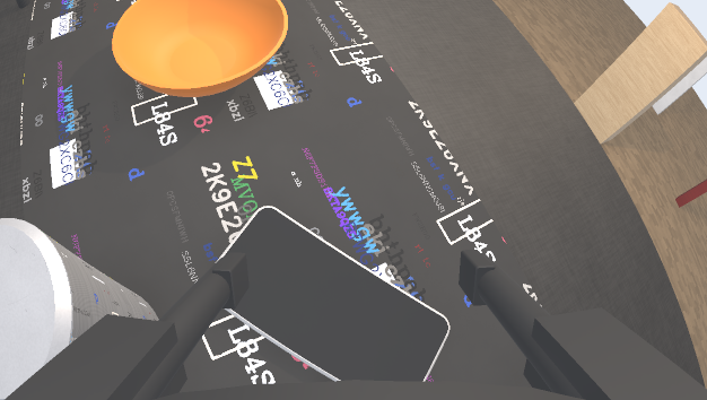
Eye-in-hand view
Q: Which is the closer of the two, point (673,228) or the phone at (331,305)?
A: The phone at (331,305).
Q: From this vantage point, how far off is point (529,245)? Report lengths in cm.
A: 28cm.
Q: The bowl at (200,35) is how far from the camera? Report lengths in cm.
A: 29cm.
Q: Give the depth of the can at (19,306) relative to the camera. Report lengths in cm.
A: 8cm.
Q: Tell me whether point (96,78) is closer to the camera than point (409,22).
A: Yes.
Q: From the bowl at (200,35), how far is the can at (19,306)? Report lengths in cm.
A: 27cm.
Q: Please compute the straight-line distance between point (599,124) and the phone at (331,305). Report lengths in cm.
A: 206cm.
